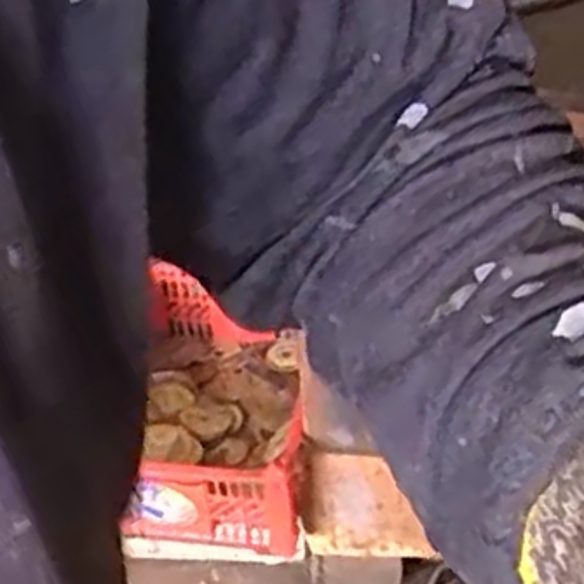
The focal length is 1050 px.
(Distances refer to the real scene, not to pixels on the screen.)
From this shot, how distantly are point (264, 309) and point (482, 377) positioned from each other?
0.118 meters

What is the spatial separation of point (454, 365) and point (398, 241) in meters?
0.048

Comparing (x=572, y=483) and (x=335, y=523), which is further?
(x=335, y=523)

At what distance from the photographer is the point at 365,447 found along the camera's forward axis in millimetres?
1321

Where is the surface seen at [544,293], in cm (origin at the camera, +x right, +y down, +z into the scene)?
(6.1, 0.0, 25.1)

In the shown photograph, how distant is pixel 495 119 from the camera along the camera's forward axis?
29.8cm

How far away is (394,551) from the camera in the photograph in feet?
4.530

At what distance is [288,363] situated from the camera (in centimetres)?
157.1

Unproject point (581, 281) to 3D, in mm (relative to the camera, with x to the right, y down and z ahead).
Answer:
(69, -3, 248)

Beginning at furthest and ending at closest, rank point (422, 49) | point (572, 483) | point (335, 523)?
point (335, 523), point (422, 49), point (572, 483)

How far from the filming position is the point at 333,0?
0.908 ft

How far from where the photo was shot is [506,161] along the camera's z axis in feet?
0.964

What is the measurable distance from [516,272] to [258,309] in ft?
0.368

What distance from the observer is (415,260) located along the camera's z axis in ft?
0.937

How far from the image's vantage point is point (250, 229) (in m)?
0.336

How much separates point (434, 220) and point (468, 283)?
23mm

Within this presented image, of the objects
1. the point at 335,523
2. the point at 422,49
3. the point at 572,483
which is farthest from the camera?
the point at 335,523

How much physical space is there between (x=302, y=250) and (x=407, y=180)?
1.80 inches

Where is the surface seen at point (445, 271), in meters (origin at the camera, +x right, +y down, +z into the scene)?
(0.041, -0.005, 0.278)

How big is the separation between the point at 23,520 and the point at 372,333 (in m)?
0.115

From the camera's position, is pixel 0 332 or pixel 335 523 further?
pixel 335 523

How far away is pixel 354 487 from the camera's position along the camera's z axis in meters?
1.329
